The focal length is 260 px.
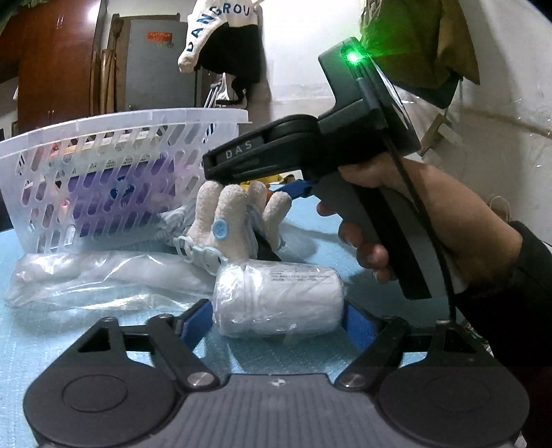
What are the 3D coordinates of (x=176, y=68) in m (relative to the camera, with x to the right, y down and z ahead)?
(-1.018, -1.809, 2.035)

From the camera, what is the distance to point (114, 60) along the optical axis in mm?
1714

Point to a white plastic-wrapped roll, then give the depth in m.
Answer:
(280, 302), 0.130 m

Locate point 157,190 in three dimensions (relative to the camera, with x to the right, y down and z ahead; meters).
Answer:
(-0.115, -0.053, 0.226)

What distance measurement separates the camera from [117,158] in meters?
0.185

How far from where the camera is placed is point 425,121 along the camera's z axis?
1.909 feet

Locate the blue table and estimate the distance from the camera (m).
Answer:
(310, 234), 0.290 m

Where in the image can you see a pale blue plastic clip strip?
(197, 249)

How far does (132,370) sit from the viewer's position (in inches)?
2.19

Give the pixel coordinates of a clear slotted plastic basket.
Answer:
(104, 162)

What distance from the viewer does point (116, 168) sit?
0.190 m

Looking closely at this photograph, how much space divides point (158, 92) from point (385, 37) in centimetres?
246.0

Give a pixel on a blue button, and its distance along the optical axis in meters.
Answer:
(220, 230), 0.163 meters

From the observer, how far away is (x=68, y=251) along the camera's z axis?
0.190 metres

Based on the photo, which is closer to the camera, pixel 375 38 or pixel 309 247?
pixel 309 247

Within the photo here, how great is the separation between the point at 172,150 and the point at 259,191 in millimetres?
95

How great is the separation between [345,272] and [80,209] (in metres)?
0.253

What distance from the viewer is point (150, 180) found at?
0.216 meters

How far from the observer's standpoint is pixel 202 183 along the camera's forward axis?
0.251 m

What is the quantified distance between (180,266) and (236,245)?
2.08 inches

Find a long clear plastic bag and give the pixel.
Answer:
[104,280]

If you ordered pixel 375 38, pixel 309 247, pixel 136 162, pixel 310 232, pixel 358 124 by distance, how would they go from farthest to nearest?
1. pixel 375 38
2. pixel 310 232
3. pixel 309 247
4. pixel 136 162
5. pixel 358 124

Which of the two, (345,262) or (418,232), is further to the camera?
(345,262)
